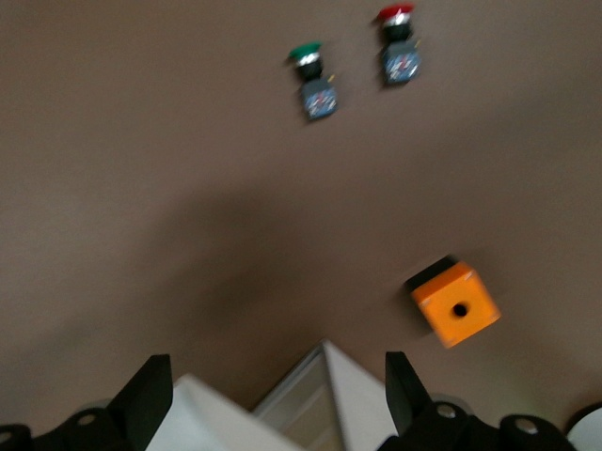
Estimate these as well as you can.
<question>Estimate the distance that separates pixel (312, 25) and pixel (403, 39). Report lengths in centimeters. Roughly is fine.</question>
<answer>Approximately 10 centimeters.</answer>
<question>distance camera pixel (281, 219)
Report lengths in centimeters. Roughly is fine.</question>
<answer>About 48 centimeters.</answer>
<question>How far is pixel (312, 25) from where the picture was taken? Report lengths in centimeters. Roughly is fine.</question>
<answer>42 centimeters from the camera.</answer>
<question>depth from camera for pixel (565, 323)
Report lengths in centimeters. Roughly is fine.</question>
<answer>It's roughly 53 centimeters from the lens.</answer>
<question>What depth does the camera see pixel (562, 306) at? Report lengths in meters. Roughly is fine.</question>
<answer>0.52 meters, roughly.</answer>
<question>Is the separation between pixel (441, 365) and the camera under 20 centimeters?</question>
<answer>no</answer>
